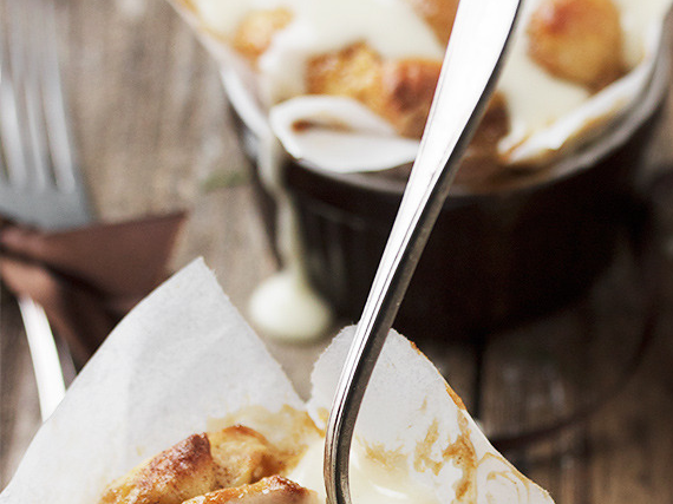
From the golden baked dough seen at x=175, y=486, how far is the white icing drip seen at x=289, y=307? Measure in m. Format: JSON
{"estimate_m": 0.171}
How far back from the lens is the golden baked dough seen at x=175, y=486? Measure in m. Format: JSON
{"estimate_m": 0.392}
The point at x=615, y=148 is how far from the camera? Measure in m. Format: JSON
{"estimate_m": 0.515}
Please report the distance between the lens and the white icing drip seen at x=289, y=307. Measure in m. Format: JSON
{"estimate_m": 0.555}
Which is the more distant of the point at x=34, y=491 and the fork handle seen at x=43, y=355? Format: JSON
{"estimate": "fork handle seen at x=43, y=355"}
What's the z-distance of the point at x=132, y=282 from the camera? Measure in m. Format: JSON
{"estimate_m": 0.525}
